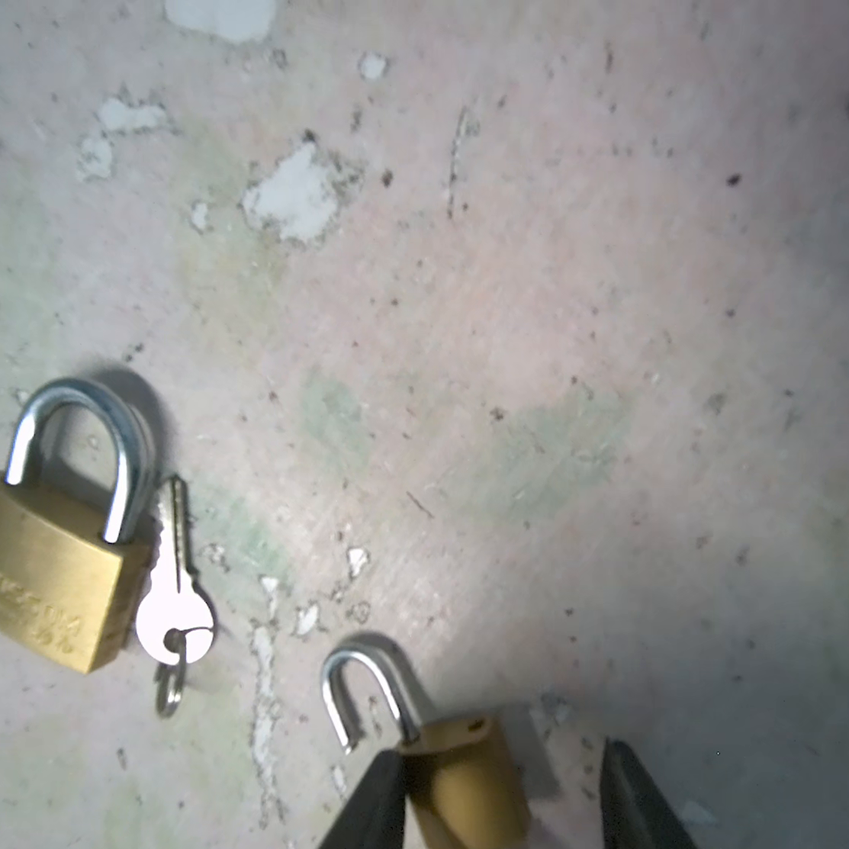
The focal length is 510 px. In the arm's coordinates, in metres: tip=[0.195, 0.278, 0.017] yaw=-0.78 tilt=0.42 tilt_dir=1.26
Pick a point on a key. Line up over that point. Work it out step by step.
Key: at (173, 605)
Where the gripper would land: (488, 774)
Gap right in the image ≈ -0.068 m
Gap up in the image ≈ 0.025 m
Image right, in the arm's axes = (cos(yaw), sin(yaw)) = (cos(-0.78), sin(-0.78)) = (0.711, -0.703)
Image up, in the arm's axes = (-sin(yaw), cos(yaw)) = (0.703, 0.711)
Move = gap right × image right + gap up × image up = -0.068 × (0.711, -0.703) + 0.025 × (0.703, 0.711) = (-0.031, 0.066) m
Target = tip + move = (0.195, 0.278) + (-0.031, 0.066) = (0.164, 0.344) m
Distance to move = √((-0.031)² + 0.066²) = 0.073 m
Lined up already (within 0.02 m)? 0.073 ≥ 0.02, so no
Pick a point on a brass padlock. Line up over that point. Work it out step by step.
Brass padlock: at (51, 570)
Where the gripper would land: (488, 774)
Gap right in the image ≈ -0.087 m
Gap up in the image ≈ 0.034 m
Image right, in the arm's axes = (cos(yaw), sin(yaw)) = (cos(-0.78), sin(-0.78)) = (0.711, -0.703)
Image up, in the arm's axes = (-sin(yaw), cos(yaw)) = (0.703, 0.711)
Move = gap right × image right + gap up × image up = -0.087 × (0.711, -0.703) + 0.034 × (0.703, 0.711) = (-0.038, 0.085) m
Target = tip + move = (0.195, 0.278) + (-0.038, 0.085) = (0.157, 0.363) m
Distance to move = √((-0.038)² + 0.085²) = 0.093 m
Lined up already (within 0.02 m)? 0.093 ≥ 0.02, so no
